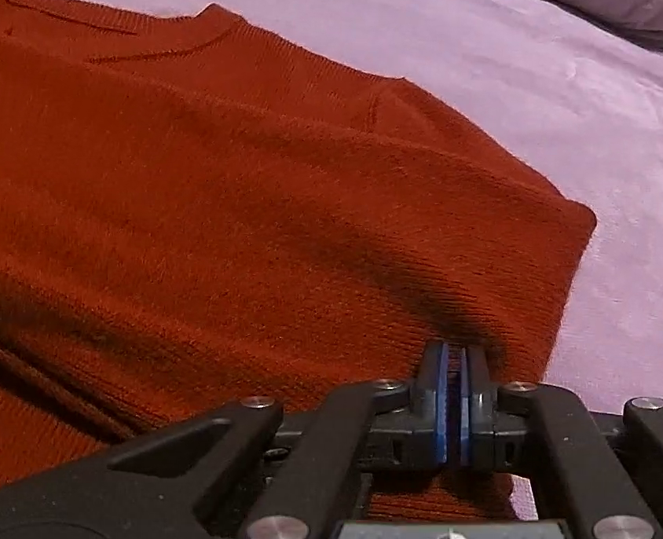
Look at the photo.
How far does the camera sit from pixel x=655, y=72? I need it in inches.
The camera is 19.1in from pixel x=655, y=72.
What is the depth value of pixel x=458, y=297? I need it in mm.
164mm or so.
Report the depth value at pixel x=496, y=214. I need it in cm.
Estimated at 19.2cm.
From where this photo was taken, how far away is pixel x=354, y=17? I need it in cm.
36.5cm, roughly.
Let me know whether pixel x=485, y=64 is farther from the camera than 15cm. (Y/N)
Y
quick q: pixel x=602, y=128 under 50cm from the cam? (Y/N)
Y
